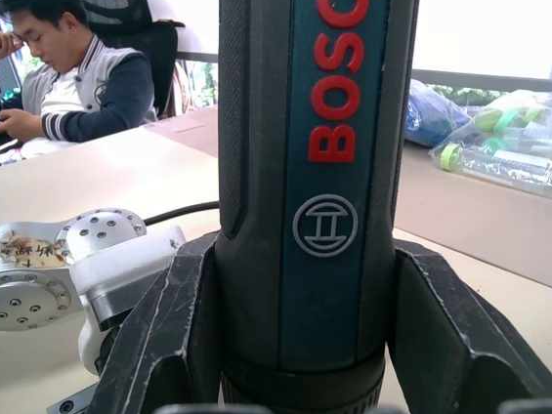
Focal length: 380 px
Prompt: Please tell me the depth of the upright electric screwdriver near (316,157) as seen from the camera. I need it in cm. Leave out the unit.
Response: 6.4

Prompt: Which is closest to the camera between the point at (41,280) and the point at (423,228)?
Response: point at (41,280)

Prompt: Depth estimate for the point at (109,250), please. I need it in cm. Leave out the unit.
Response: 15.9

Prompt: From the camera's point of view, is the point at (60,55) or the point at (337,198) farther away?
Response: point at (60,55)

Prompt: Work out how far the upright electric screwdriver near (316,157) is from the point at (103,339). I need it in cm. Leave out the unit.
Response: 16.8

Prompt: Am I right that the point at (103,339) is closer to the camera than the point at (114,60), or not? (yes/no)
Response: yes

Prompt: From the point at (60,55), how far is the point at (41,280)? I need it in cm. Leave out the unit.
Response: 126.2

